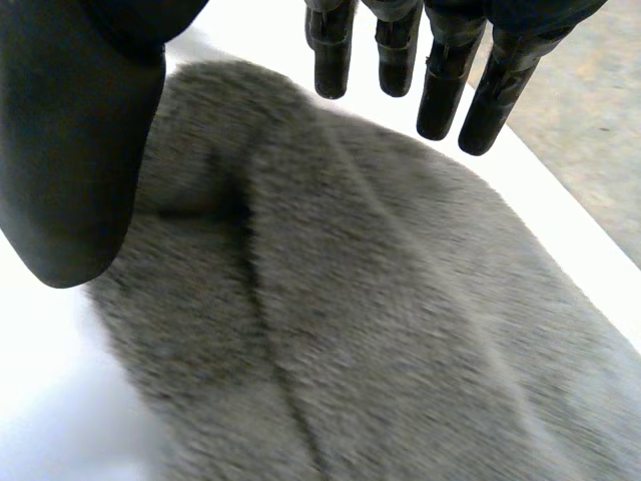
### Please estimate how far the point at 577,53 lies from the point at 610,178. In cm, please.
Approximately 22.4 cm.

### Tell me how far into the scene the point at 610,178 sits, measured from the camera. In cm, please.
It's about 61.0 cm away.

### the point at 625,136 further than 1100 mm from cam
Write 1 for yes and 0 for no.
0

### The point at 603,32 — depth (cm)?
63.0 cm, roughly.

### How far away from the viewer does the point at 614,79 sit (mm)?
Roughly 614 mm.

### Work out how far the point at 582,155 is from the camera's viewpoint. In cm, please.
The camera is 64.3 cm from the point at 582,155.

